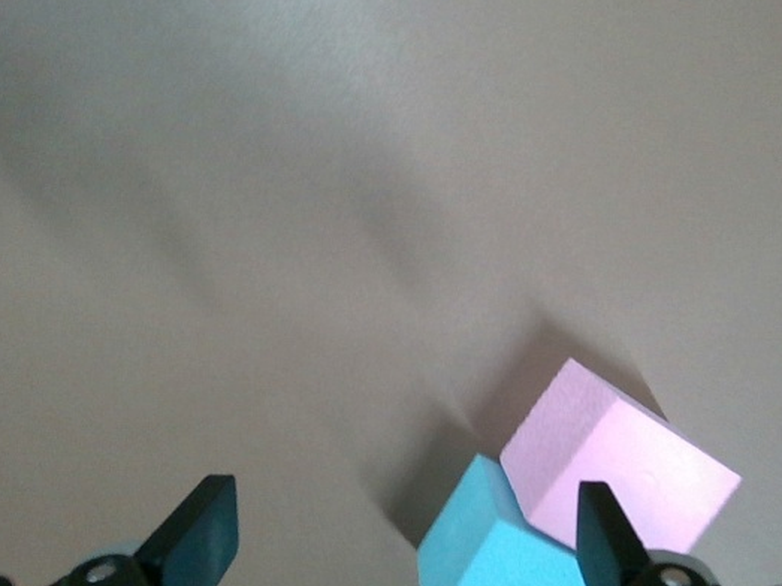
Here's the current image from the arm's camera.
1. Could you tell me the side and height adjustment to line the gripper up with the light blue block located at (507, 577) (cm)?
right: 3.5 cm, down: 5.3 cm
2. How far do I shift left or right to line up with the pink block located at (619, 473) (cm)?
right: 7.7 cm
3. Please estimate how far the pink block located at (619, 473) lies ahead of the gripper tips along its pointing axis. Give it in cm.
approx. 5.6 cm
